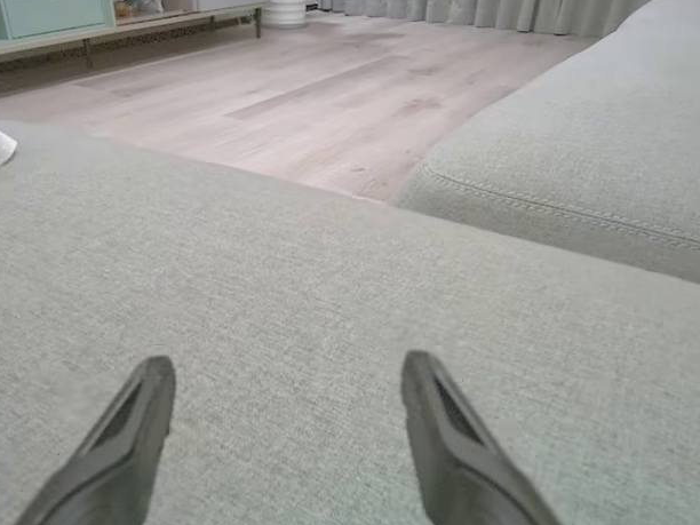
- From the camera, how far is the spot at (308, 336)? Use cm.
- 20.5 cm or so.
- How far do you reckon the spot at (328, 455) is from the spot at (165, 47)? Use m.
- About 2.913 m.
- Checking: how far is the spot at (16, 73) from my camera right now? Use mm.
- Estimated at 2200 mm.
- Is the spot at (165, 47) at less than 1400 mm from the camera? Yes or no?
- No
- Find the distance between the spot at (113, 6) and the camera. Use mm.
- The camera is 2357 mm from the spot at (113, 6).
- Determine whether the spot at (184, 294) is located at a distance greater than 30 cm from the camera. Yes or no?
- No
